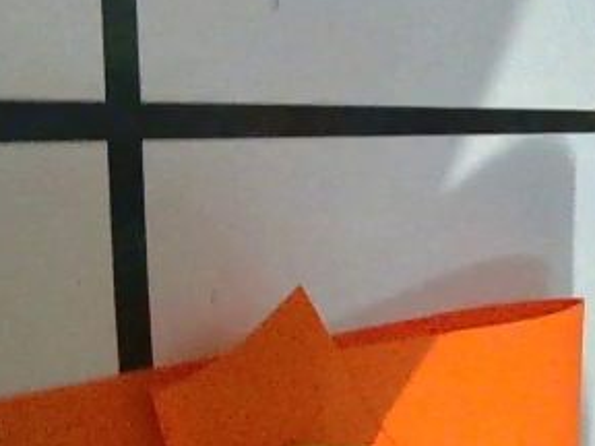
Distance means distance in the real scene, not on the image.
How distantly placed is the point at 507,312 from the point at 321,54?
1.91 inches

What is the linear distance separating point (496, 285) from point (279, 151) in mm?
47

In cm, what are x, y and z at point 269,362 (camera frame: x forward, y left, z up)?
(8.8, 0.3, -1.5)

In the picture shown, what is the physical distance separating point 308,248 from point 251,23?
0.027 m

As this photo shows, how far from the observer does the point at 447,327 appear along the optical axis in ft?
0.356

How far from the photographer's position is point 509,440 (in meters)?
0.117

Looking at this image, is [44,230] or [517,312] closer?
[44,230]

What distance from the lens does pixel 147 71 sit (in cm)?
8.3

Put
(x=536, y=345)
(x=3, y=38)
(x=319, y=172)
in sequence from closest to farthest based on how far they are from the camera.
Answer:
(x=3, y=38), (x=319, y=172), (x=536, y=345)

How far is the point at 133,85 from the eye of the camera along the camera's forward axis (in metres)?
0.082

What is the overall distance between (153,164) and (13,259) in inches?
0.68

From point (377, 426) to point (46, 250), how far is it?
4.5 cm

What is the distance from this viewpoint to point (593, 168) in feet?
0.471

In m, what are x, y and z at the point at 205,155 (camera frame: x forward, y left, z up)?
(0.089, 0.010, 0.007)

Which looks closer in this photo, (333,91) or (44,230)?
(44,230)

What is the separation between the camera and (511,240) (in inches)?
5.00

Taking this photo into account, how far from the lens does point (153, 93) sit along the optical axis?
0.084m

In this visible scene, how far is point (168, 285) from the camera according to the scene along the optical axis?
0.086 meters

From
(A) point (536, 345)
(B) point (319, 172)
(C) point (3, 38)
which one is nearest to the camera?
(C) point (3, 38)

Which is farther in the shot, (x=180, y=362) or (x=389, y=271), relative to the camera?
(x=389, y=271)

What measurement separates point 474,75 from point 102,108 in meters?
0.061

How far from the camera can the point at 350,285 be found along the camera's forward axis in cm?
10.4

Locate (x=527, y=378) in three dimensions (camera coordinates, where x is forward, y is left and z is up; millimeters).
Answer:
(118, -33, -22)
